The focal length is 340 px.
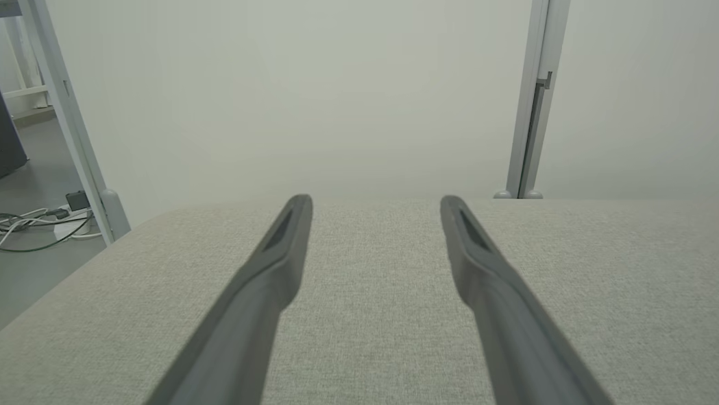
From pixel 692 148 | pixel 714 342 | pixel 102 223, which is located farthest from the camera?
pixel 102 223

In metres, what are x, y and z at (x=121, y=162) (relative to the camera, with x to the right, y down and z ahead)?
(-0.593, -0.101, 0.865)

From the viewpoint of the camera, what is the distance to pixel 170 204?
89.6cm

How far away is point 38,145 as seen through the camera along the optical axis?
208.8 cm

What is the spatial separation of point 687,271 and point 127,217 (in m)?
1.150

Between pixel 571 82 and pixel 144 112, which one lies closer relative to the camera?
pixel 571 82

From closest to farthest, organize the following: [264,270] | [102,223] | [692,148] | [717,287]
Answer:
[264,270], [717,287], [692,148], [102,223]

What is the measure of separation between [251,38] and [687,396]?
31.11 inches

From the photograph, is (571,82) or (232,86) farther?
(232,86)

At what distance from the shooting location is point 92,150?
864 millimetres

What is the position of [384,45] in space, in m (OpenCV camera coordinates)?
(0.049, -0.313, 0.647)

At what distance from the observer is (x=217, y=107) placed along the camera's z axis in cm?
75.8

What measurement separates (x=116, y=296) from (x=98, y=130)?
0.689m

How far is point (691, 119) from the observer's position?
0.625m

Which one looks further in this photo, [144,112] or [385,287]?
[144,112]

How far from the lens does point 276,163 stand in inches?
31.52

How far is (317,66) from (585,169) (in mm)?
632

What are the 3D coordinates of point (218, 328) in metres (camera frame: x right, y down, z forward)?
(-0.026, 0.023, 0.066)

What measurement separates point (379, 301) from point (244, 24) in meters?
0.629

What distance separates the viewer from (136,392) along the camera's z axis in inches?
9.49

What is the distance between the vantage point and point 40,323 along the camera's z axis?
317 millimetres

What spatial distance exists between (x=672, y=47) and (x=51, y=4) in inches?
49.99

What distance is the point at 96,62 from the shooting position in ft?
2.446
